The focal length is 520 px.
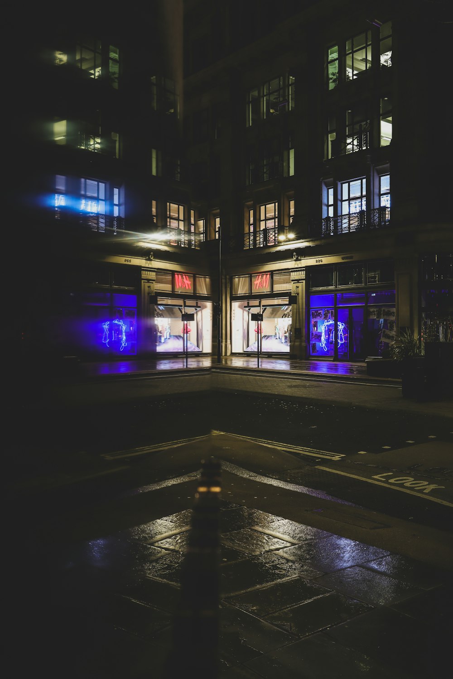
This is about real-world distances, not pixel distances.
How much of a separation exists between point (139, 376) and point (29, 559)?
17.6 meters

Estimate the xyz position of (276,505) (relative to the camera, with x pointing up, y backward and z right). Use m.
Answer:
(-1.73, -5.43, 0.52)

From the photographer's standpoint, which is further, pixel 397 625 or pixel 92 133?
pixel 92 133

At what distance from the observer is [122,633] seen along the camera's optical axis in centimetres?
286

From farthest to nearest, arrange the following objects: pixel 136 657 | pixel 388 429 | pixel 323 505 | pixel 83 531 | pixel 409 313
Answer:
1. pixel 409 313
2. pixel 388 429
3. pixel 323 505
4. pixel 83 531
5. pixel 136 657

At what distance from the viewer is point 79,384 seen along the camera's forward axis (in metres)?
18.9

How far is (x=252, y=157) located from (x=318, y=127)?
576 centimetres

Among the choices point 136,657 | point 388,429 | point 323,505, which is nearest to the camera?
point 136,657

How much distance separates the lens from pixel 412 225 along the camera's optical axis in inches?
1007

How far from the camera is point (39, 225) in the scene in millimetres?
28562

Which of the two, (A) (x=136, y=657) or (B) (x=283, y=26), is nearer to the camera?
(A) (x=136, y=657)

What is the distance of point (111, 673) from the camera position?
2.51 m

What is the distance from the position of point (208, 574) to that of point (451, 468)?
588cm

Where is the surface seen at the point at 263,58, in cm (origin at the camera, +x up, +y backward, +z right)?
(1840, -3412, 242)

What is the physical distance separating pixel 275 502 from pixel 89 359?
25.1 m

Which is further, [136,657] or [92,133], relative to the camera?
[92,133]

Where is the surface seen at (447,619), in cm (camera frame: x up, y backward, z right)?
(-165, -308, 131)

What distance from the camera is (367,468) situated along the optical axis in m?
7.05

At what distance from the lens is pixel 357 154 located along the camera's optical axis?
93.7ft

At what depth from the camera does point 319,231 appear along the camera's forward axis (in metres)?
30.9

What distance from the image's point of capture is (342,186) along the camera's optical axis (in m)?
30.0

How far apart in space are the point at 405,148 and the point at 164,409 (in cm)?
2089

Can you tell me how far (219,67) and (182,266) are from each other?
1411 cm
